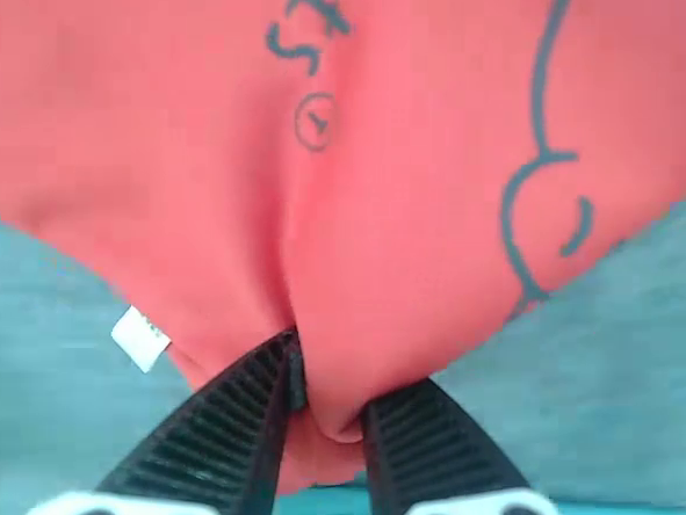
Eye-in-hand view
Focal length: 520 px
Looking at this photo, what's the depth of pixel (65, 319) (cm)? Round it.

Pixel (65, 319) appears at a camera distance of 19 cm.

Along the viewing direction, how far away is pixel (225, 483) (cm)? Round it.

Relative to the camera, pixel (225, 483) sits at a depth of 8 cm.

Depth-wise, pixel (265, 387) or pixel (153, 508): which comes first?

In this photo, of pixel (265, 387) and pixel (153, 508), the one closer to the camera is pixel (153, 508).

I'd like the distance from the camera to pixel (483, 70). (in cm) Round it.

Looking through the camera, pixel (483, 70) is about 12 cm away.

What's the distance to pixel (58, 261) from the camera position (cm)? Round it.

The z-distance from the camera to pixel (58, 261) is 18 cm.

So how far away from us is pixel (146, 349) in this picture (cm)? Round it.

From where the picture was taken, pixel (146, 349) is about 19 cm away.

